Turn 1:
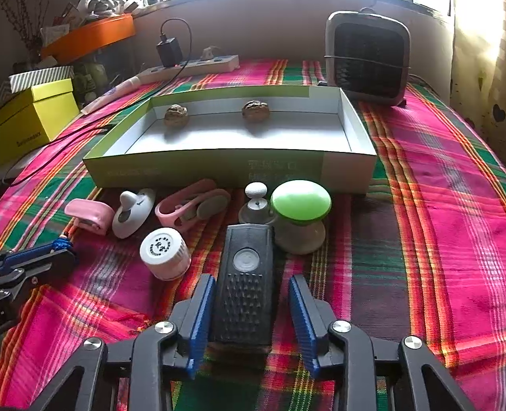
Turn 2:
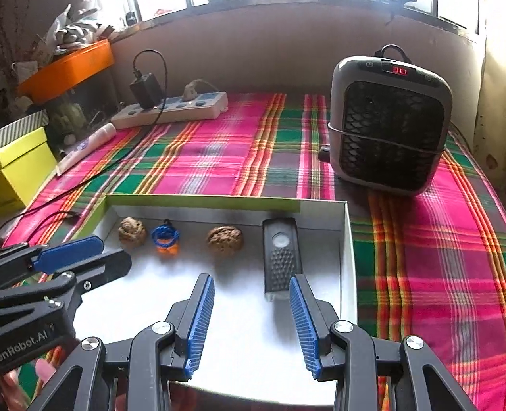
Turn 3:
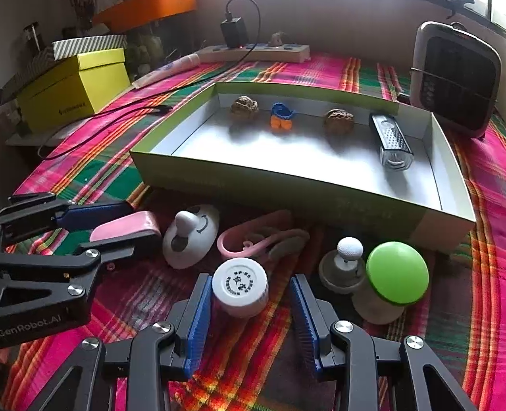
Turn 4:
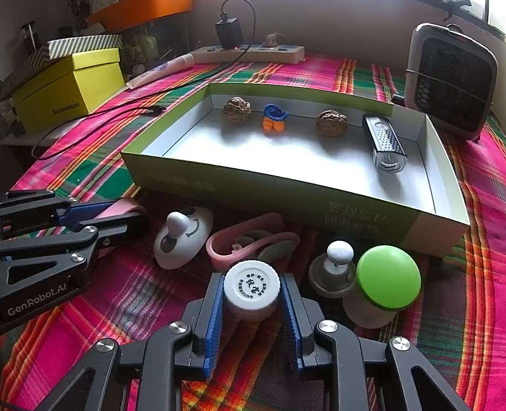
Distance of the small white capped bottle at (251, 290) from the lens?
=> 4.2 inches.
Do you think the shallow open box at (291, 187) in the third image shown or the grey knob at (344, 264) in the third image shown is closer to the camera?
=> The grey knob.
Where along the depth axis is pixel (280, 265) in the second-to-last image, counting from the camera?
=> 5.3 inches.
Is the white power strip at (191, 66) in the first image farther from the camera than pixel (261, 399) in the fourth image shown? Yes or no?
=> Yes.
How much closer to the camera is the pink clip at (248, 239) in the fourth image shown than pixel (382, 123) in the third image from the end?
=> 2.1 inches.
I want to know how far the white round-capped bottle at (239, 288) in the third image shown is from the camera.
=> 4.3 inches.
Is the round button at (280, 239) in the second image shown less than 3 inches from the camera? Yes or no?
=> No.
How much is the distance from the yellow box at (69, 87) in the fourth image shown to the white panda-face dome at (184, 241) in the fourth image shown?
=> 17.1 inches.
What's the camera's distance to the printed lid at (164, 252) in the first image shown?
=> 5.0 inches.
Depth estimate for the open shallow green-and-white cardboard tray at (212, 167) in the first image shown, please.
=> 6.7 inches.
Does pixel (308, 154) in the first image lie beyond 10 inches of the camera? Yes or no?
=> No.
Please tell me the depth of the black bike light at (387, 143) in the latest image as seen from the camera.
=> 6.6 inches.
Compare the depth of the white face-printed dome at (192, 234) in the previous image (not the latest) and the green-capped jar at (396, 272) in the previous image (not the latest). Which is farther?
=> The white face-printed dome.
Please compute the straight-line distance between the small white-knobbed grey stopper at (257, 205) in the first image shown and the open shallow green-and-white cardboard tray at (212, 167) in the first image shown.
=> 1.9 inches.
